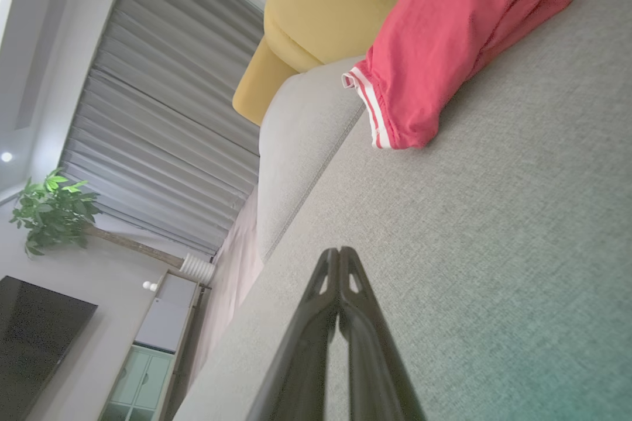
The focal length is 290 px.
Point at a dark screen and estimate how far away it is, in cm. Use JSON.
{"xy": [13, 338], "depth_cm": 189.0}
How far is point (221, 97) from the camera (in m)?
3.25
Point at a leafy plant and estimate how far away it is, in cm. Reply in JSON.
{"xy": [51, 210], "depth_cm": 261.4}
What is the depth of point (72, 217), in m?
2.77
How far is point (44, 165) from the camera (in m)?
3.12
